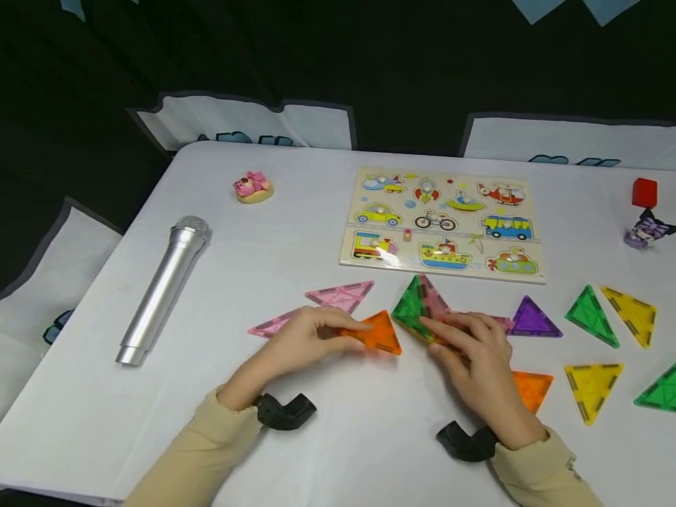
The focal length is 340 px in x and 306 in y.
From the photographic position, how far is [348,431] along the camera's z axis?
374mm

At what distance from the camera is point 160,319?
0.462 meters

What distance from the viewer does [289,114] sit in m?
0.594

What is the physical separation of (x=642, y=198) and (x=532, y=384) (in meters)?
0.411

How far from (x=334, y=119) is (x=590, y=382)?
1.851 feet

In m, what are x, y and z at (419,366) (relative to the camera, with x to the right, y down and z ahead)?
(0.100, 0.154, 0.411)

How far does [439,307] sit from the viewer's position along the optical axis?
42.9 cm

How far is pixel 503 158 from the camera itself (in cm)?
61.2

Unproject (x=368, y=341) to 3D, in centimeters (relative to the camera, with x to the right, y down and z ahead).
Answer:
(3.5, 11.0, 38.3)

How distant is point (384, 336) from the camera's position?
1.279 ft

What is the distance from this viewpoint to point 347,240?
519mm

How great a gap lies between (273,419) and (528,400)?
11.07 inches

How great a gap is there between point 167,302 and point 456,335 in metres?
0.370

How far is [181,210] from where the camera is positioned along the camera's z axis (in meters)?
0.586

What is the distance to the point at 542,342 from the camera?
1.349 ft

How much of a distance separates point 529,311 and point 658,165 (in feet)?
1.379

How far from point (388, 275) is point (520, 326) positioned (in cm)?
19.2

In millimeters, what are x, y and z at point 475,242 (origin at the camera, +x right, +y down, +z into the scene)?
(208, -19, 502)

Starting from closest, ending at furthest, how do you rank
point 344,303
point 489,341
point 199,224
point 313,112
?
point 489,341
point 344,303
point 199,224
point 313,112

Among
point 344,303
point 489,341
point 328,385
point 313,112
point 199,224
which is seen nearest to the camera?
point 489,341

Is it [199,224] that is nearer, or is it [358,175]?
[199,224]

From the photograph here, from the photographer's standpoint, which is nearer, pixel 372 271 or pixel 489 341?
pixel 489 341

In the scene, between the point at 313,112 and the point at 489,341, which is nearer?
the point at 489,341
